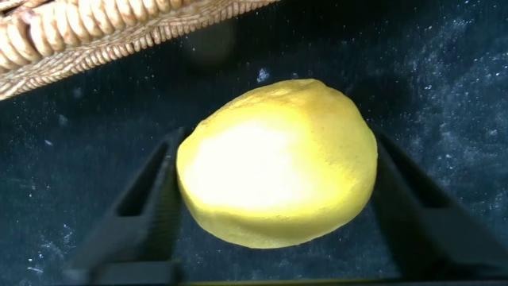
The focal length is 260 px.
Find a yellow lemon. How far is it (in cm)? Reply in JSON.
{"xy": [278, 157], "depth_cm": 7.6}
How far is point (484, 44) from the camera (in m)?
0.120
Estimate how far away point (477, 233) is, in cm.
6.6
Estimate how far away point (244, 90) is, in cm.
12.6
